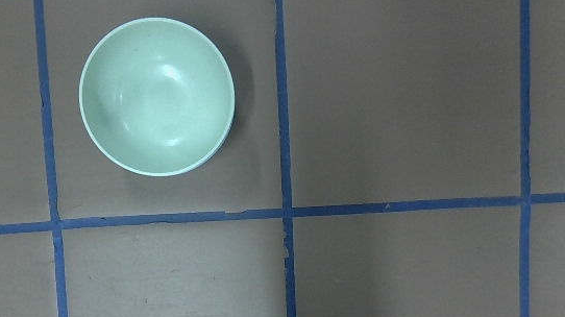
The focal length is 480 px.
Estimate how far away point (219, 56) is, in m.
0.432
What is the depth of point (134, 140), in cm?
47.9
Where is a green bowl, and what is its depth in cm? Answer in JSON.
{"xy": [155, 89], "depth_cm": 48.1}
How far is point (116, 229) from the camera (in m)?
0.507
